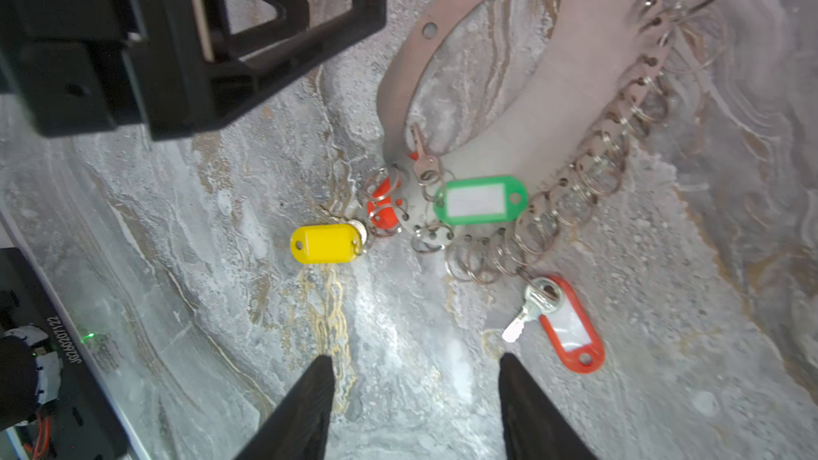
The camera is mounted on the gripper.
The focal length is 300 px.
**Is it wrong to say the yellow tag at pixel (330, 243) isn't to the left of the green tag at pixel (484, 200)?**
yes

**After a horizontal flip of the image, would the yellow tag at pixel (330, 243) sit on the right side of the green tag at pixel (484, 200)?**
yes

